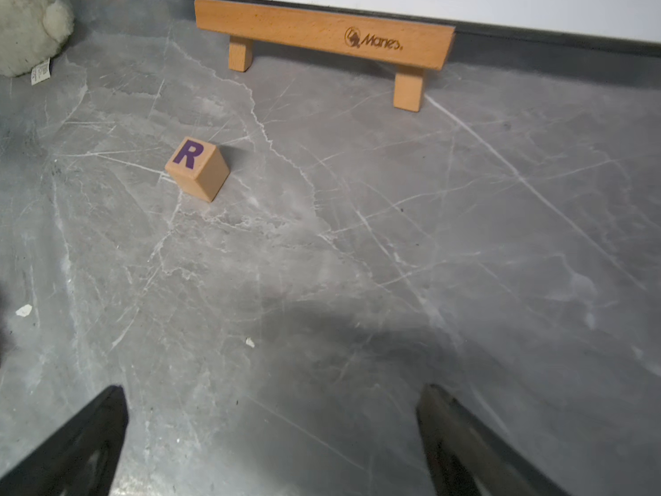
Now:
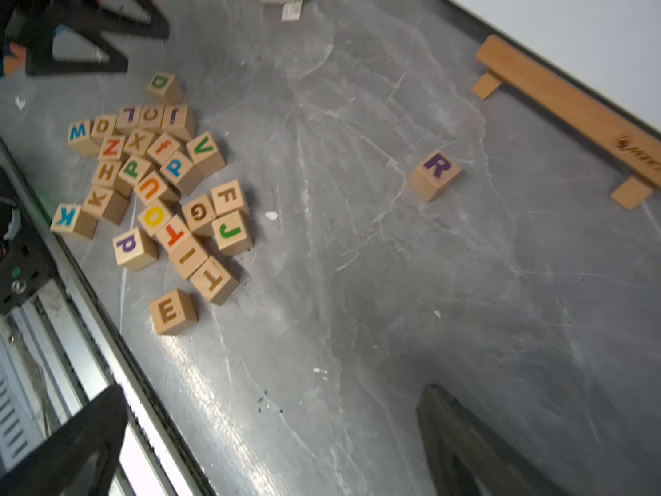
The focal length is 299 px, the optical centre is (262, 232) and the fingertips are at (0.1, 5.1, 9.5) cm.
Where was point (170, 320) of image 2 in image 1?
out of view
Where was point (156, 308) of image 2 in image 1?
out of view
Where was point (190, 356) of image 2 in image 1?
out of view
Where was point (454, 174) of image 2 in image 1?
[210, 156]
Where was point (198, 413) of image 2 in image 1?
out of view
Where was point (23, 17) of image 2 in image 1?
out of view
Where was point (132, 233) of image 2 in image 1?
out of view
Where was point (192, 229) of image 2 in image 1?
out of view
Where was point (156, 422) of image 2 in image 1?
out of view
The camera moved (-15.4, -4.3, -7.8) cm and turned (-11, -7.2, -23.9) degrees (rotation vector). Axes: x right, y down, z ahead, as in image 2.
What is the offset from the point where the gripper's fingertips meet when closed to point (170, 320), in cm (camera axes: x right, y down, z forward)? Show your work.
In image 1: out of view, so can't triangulate
Estimated depth: about 27.0 cm
Right of the camera: about -8.4 cm
Down from the camera: about 7.4 cm
Offset = (right, down, depth) - fingertips = (-8.4, 7.4, 27.0) - (0.1, 5.1, 9.5) = (-8.5, 2.3, 17.5) cm
Would closing now pinch that exact spot? no
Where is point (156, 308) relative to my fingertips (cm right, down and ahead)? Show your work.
In image 1: out of view, so can't triangulate
Estimated depth: about 27.6 cm
Right of the camera: about -9.9 cm
Down from the camera: about 6.6 cm
Offset = (right, down, depth) - fingertips = (-9.9, 6.6, 27.6) - (0.1, 5.1, 9.5) = (-10.0, 1.5, 18.1) cm
Would closing now pinch that exact spot? no
